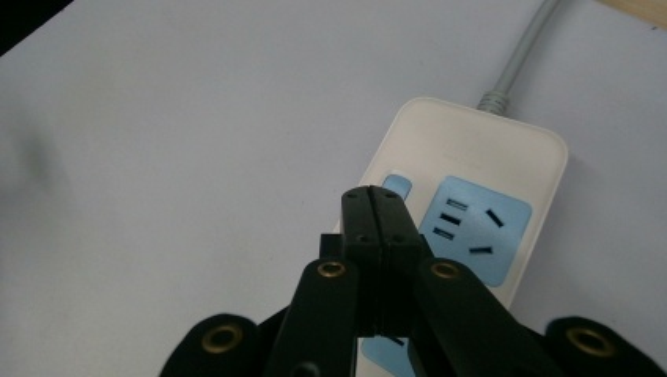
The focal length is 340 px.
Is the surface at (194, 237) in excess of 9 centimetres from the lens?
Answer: Yes.
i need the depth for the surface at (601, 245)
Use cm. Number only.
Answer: 13.8
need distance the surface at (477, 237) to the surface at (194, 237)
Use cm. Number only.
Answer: 15.1
